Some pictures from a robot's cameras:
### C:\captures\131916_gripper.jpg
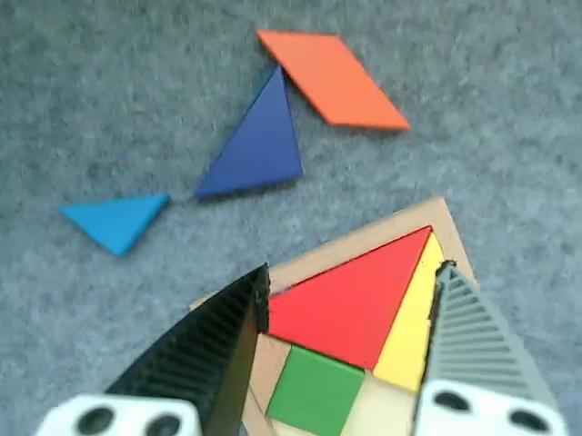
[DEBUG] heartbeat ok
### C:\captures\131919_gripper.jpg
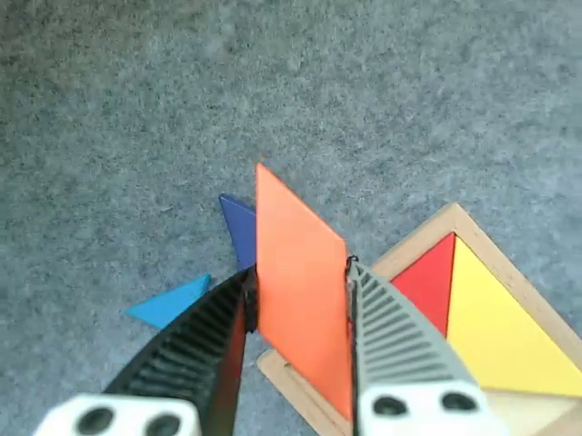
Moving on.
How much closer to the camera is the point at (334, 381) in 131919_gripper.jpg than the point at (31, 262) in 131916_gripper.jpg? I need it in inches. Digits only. 2.7
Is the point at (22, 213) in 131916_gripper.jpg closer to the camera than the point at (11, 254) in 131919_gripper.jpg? yes
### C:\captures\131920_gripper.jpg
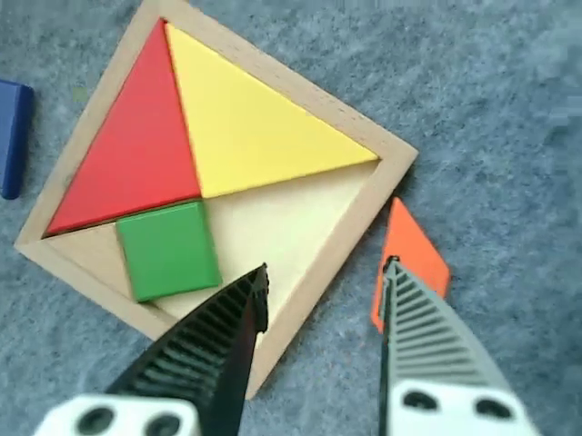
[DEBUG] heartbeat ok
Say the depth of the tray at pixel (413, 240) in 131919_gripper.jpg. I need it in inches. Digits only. 7.3
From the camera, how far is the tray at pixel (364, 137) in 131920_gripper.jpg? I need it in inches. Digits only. 6.1
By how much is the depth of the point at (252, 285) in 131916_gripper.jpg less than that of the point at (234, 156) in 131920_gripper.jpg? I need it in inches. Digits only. 1.6
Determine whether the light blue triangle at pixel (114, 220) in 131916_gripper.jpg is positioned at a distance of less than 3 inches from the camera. no
